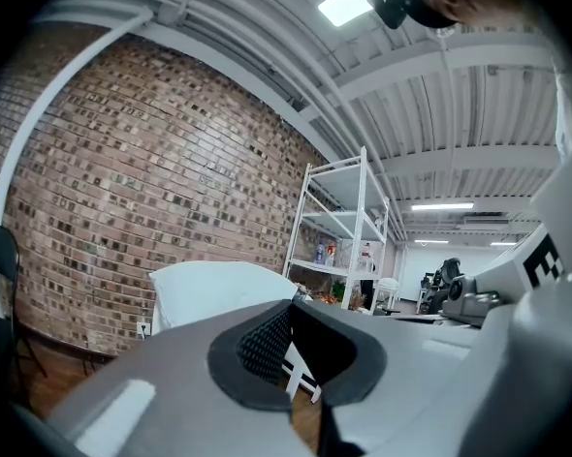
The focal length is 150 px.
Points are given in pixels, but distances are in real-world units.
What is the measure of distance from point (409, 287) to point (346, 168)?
6.18 metres

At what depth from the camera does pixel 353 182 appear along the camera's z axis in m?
1.31

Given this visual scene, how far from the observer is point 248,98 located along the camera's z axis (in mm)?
1039

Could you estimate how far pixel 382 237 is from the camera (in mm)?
1393

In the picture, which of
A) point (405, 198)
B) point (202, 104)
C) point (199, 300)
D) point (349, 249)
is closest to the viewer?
point (199, 300)

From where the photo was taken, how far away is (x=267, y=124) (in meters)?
1.19

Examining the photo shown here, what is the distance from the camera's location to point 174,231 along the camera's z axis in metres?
0.77

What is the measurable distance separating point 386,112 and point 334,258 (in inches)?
83.16

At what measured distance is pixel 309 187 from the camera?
1570 mm

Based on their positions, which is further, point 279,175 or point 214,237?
point 279,175

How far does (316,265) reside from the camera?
1087mm

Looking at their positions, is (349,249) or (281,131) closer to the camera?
(281,131)

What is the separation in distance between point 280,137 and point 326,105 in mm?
611

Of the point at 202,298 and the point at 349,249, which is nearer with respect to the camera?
the point at 202,298

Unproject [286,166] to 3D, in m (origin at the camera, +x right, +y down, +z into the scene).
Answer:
(0.003, -0.609, 1.353)

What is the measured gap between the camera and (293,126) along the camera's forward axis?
1401 mm

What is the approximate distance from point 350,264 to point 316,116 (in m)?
1.65

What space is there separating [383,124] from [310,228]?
1.85 metres

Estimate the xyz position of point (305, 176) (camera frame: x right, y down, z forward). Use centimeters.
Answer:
(19.8, -52.1, 140.6)

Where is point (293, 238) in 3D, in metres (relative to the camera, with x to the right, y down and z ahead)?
(0.064, 0.091, 1.292)

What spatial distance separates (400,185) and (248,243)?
3.46 meters

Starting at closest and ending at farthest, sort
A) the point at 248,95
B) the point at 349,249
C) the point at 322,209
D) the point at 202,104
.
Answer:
the point at 202,104 → the point at 248,95 → the point at 322,209 → the point at 349,249

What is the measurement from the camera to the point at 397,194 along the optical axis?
3.08 m
